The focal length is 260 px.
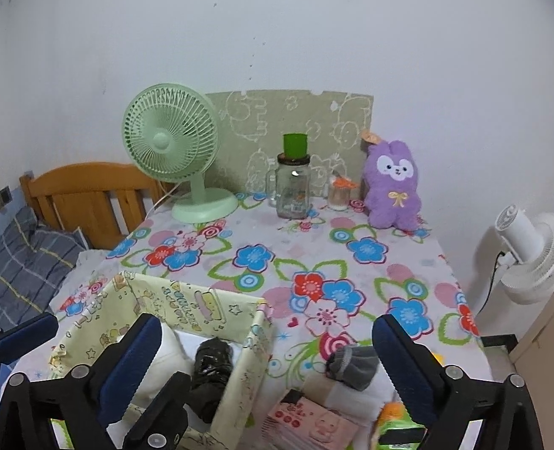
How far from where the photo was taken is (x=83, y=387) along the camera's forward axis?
0.050m

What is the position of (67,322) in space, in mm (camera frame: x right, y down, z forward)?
(-354, 158, 310)

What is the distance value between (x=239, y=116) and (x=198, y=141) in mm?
221

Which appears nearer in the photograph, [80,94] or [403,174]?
[403,174]

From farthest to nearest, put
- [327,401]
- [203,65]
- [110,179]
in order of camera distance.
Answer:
[110,179], [203,65], [327,401]

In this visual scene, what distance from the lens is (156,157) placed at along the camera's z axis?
0.470m

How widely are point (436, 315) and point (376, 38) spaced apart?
604 mm

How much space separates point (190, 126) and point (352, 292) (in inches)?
15.94

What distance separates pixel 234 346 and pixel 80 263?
2.307 ft

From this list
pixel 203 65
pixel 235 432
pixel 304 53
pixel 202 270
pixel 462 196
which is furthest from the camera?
pixel 462 196

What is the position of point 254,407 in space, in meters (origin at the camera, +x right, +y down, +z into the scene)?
(-0.023, 0.199, 0.234)

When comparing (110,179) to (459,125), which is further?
(110,179)

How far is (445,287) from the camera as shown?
1.257ft

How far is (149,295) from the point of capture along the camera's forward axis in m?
0.289

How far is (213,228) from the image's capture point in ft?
1.865

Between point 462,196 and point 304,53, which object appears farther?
point 462,196

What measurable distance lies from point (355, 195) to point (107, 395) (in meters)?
0.697

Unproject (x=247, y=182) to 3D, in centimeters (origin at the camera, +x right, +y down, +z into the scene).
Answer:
(-8.2, -12.1, 72.5)

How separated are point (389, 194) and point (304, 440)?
1.618ft

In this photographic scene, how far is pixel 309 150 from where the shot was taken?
65.3cm

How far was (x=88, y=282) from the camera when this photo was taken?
0.399 meters

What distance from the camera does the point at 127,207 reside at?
2.607 feet

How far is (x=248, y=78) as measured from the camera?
1.906ft
